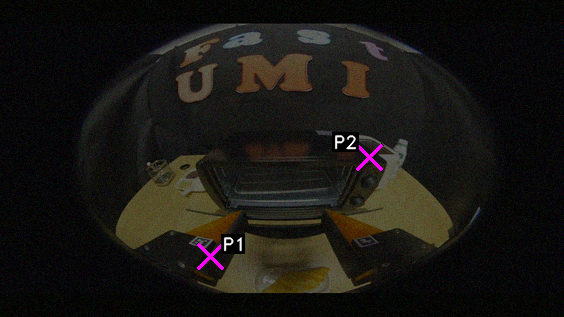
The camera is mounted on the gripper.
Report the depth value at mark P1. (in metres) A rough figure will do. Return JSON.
{"value_m": 0.06}
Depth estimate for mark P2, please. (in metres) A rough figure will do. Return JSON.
{"value_m": 0.25}
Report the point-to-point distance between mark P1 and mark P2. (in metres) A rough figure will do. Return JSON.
{"value_m": 0.30}
